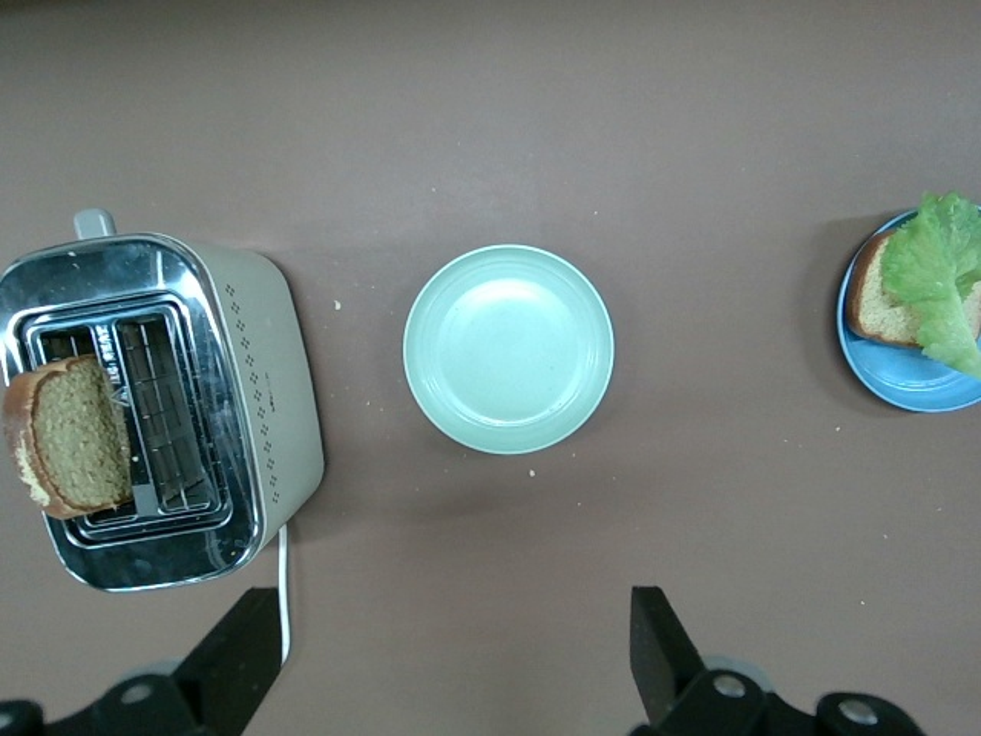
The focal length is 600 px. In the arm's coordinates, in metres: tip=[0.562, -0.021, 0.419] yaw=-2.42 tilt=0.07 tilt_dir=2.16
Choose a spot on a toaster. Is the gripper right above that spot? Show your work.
Toaster: at (189, 325)
Going straight down, the gripper lands at: (488, 372)
Gap right in the image ≈ -0.197 m
Gap up in the image ≈ 0.062 m
Image right, in the arm's axes = (cos(yaw), sin(yaw)) = (cos(-2.42), sin(-2.42)) = (-0.751, -0.661)
Image up, in the arm's axes = (-sin(yaw), cos(yaw)) = (0.661, -0.751)
Move = gap right × image right + gap up × image up = -0.197 × (-0.751, -0.661) + 0.062 × (0.661, -0.751) = (0.189, 0.084) m
Target = tip + move = (0.562, -0.021) + (0.189, 0.084) = (0.751, 0.063) m
Distance to move = √(0.189² + 0.084²) = 0.207 m
Lined up (within 0.02 m)? 0.207 ≥ 0.02, so no
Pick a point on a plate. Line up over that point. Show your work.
Plate: at (509, 330)
Going straight down, the gripper lands at: (488, 372)
Gap right in the image ≈ 0.021 m
Gap up in the image ≈ 0.040 m
Image right, in the arm's axes = (cos(yaw), sin(yaw)) = (cos(-2.42), sin(-2.42)) = (-0.751, -0.661)
Image up, in the arm's axes = (-sin(yaw), cos(yaw)) = (0.661, -0.751)
Move = gap right × image right + gap up × image up = 0.021 × (-0.751, -0.661) + 0.040 × (0.661, -0.751) = (0.011, -0.044) m
Target = tip + move = (0.562, -0.021) + (0.011, -0.044) = (0.573, -0.065) m
Distance to move = √(0.011² + (-0.044)²) = 0.045 m
Lined up before the move (within 0.02 m)? 0.045 ≥ 0.02, so no
